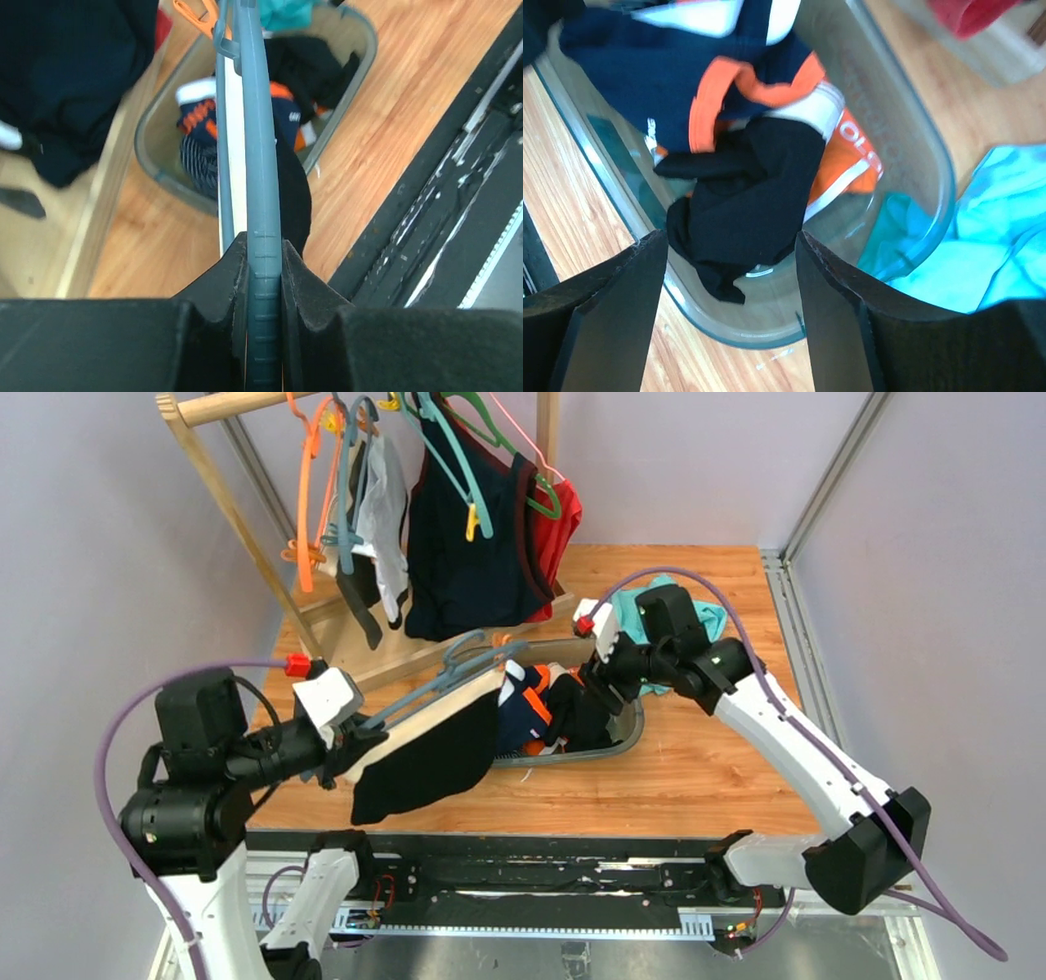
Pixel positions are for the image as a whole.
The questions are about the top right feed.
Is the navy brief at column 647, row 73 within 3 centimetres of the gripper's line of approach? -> No
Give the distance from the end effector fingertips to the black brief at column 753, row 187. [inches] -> 4.1 inches
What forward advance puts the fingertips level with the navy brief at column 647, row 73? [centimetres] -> 14.5 centimetres
